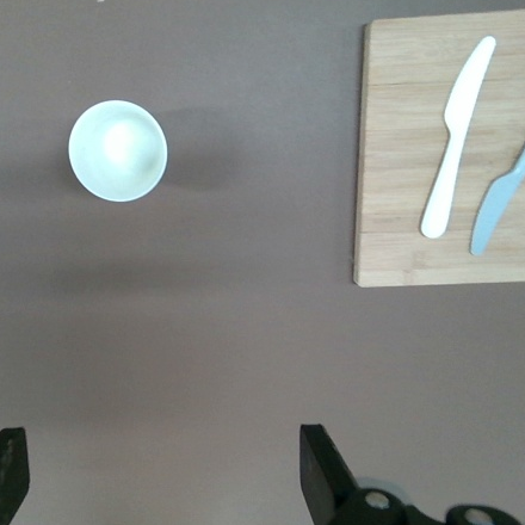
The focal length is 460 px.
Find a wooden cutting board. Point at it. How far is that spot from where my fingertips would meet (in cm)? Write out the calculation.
Where the fingertips would meet: at (163, 433), depth: about 16.4 cm
Wooden cutting board: at (414, 57), depth: about 38.7 cm
Forward = object depth - fingertip depth = 38.7 - 16.4 = 22.3 cm
Right of the fingertips: about 19.8 cm
Down from the fingertips: about -23.5 cm
Total distance = sqrt(forward^2 + right^2 + down^2) = sqrt(22.3^2 + 19.8^2 + (-23.5)^2) = 38.0 cm
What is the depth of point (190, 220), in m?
0.45
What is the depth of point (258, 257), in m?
0.46
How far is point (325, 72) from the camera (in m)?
0.41
